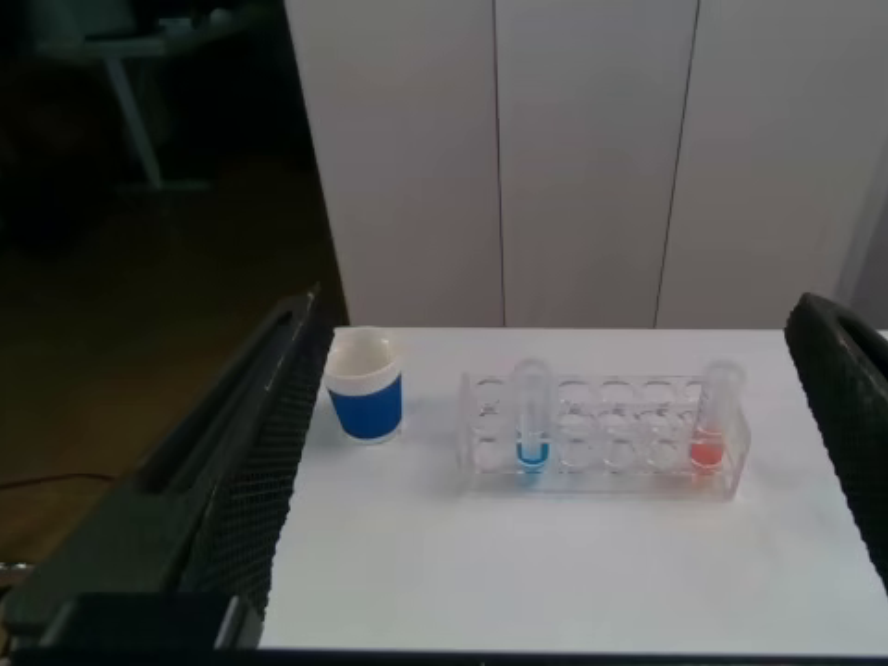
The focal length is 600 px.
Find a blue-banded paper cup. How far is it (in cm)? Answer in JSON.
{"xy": [363, 378], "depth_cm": 50.8}
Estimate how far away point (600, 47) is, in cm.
113.8
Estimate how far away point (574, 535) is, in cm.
47.7
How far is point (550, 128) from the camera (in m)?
1.241
